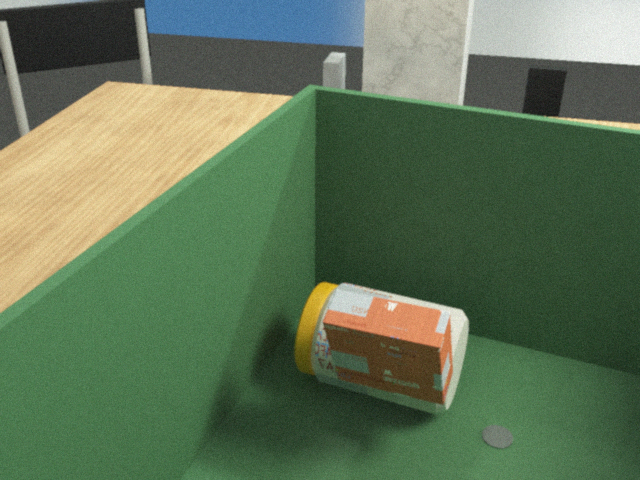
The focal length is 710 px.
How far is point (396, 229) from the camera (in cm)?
64.7
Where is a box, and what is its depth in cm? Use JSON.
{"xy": [390, 345], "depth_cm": 47.3}
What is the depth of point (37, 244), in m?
0.814
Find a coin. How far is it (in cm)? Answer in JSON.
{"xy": [497, 436], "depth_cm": 55.6}
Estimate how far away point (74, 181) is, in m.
0.957
